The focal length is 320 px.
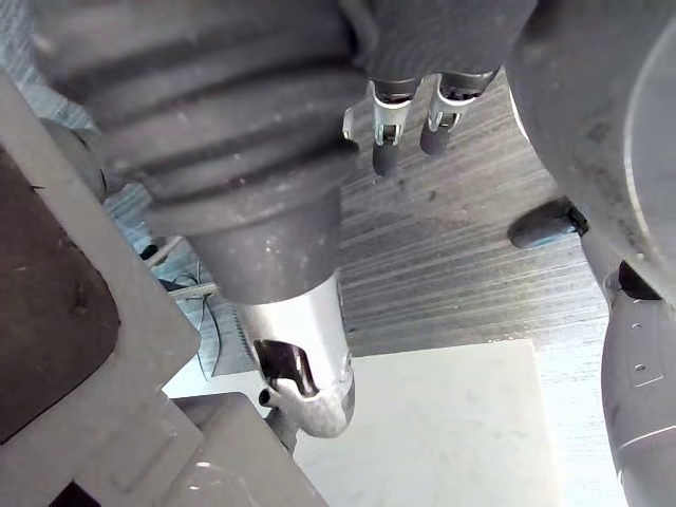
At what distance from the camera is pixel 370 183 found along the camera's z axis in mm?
714

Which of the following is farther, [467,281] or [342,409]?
[467,281]

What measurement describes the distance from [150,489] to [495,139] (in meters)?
0.675

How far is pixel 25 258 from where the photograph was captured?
0.377 feet

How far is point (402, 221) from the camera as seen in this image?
0.731 m

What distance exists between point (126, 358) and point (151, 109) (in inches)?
5.40

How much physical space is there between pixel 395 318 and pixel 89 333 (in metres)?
0.797

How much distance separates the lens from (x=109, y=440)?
133 millimetres

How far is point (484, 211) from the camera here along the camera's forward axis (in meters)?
0.659

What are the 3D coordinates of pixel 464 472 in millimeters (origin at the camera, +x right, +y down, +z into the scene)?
(234, 366, 564)

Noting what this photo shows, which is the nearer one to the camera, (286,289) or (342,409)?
(286,289)

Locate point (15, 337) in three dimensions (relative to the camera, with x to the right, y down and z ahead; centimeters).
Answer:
(-10.9, 2.5, 10.8)

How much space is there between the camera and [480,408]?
2.185ft

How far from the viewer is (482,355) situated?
788 mm

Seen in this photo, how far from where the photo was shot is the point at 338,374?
0.076 meters

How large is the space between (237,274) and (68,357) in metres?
0.111

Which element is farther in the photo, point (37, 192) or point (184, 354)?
point (184, 354)

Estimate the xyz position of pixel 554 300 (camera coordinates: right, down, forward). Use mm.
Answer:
(486, 78, 701)

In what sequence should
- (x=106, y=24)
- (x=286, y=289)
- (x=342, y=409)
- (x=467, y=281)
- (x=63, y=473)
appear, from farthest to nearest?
(x=467, y=281) → (x=63, y=473) → (x=342, y=409) → (x=286, y=289) → (x=106, y=24)

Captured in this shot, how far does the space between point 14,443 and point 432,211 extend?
0.699 metres

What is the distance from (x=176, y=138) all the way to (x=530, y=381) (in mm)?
808

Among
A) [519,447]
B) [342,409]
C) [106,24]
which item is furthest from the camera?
[519,447]

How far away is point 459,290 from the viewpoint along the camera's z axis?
766 millimetres
